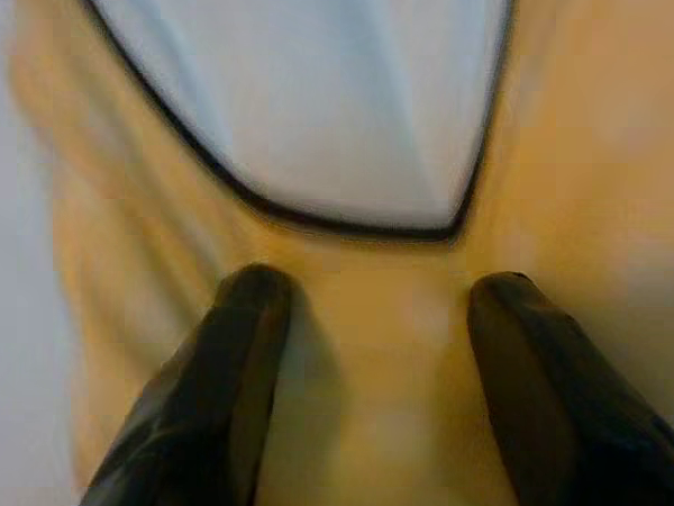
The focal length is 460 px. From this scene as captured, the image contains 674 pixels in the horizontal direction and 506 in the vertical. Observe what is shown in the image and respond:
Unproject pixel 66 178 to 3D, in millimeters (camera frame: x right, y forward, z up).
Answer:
(-60, 102, 16)

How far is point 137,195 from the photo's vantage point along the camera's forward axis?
0.335ft

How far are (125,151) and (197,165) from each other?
17 millimetres

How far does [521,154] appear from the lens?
9.9 centimetres

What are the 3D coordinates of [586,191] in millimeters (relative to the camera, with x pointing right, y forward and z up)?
(52, 94, 13)

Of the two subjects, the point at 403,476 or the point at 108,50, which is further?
the point at 108,50

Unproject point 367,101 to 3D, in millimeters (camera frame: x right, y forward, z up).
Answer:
(7, 99, 32)

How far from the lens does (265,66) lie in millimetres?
101

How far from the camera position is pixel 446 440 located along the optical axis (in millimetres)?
89

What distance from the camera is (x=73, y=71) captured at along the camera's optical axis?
0.110m

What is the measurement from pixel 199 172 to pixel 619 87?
9.0 centimetres

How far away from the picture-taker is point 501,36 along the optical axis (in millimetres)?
99

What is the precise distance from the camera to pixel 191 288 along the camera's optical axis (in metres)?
0.098

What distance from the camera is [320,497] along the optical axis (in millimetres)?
89

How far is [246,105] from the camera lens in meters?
0.101

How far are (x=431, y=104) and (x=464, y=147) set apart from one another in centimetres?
1.1

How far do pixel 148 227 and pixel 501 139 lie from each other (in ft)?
0.260

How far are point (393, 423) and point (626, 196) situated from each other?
0.066 metres

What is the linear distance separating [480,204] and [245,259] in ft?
0.173

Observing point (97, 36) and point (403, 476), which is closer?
point (403, 476)
